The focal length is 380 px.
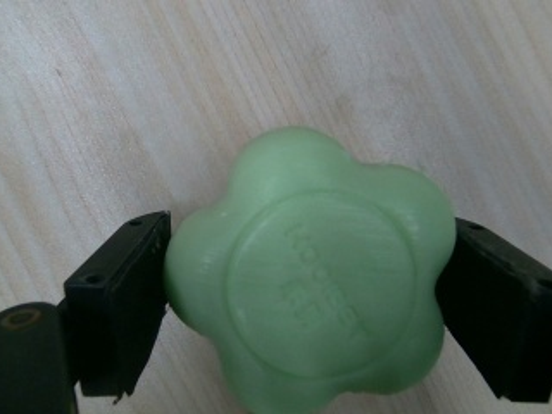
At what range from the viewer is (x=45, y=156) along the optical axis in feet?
0.339

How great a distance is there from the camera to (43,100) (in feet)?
0.334

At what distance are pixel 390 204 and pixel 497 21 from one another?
7.7cm

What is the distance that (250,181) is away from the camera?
7.0 centimetres

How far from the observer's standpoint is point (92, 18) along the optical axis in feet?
0.330

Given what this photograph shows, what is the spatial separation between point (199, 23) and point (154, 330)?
81mm

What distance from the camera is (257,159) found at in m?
0.071

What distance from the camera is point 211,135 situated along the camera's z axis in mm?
106

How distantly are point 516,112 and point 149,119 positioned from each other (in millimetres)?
106

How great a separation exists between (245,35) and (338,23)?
2.6 centimetres

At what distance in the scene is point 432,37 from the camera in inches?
4.24

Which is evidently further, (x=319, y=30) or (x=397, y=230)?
(x=319, y=30)

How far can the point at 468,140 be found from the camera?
11.2 cm

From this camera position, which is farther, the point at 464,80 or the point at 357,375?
the point at 464,80

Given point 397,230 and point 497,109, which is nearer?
point 397,230

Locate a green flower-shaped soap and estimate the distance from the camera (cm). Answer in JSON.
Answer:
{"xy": [311, 278], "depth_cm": 6.8}

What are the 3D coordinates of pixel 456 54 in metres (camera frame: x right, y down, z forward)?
(0.052, -0.044, 0.109)

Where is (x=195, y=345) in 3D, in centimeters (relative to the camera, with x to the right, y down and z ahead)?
(-2.4, 4.2, 11.2)
